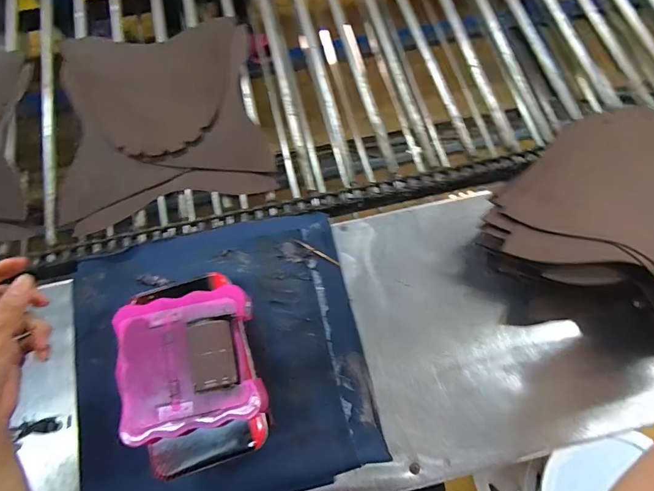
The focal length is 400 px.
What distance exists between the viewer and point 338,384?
17.10 inches

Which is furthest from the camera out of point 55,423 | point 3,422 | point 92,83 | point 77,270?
point 92,83

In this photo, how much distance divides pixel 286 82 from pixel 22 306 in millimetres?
441

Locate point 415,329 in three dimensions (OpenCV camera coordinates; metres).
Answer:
(0.104, 0.098, 0.474)

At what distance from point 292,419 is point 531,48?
636 mm

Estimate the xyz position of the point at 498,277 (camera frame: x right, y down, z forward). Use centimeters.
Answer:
(20.2, 3.8, 48.1)

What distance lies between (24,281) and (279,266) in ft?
0.814

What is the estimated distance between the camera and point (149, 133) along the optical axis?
0.532m

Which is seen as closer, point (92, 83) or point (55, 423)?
point (55, 423)

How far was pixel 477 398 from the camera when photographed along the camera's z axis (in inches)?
17.50

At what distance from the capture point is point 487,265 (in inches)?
19.11

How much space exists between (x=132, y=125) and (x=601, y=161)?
1.929 feet

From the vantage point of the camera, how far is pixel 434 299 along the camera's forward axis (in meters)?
0.483

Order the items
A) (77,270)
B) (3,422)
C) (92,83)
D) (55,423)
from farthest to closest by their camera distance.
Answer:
(92,83) > (77,270) > (55,423) > (3,422)

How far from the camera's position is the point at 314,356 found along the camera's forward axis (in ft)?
1.450

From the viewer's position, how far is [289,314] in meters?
0.453

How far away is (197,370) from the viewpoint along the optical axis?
308 mm

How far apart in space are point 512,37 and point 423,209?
0.354 m

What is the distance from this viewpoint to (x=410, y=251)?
19.54 inches

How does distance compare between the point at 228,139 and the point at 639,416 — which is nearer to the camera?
the point at 639,416

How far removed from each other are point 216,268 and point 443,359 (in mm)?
284

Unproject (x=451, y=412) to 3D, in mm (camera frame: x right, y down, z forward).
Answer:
(135, 182, 440)

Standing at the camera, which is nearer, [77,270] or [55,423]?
[55,423]
